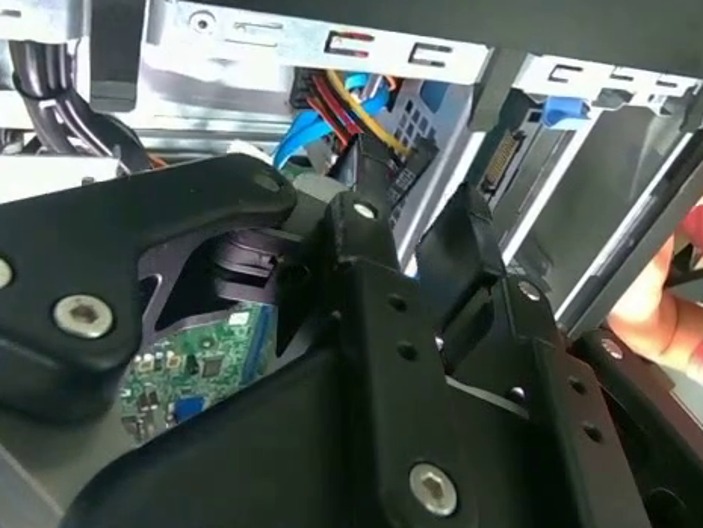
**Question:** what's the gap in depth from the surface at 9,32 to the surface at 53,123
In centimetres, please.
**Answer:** ~5.1 centimetres

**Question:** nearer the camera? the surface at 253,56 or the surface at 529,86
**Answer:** the surface at 253,56

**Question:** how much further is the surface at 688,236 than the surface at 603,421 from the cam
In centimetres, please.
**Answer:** ~70.4 centimetres

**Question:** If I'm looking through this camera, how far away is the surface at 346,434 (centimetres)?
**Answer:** ~7.6 centimetres

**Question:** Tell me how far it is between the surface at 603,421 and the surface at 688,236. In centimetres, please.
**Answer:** ~82.2 centimetres

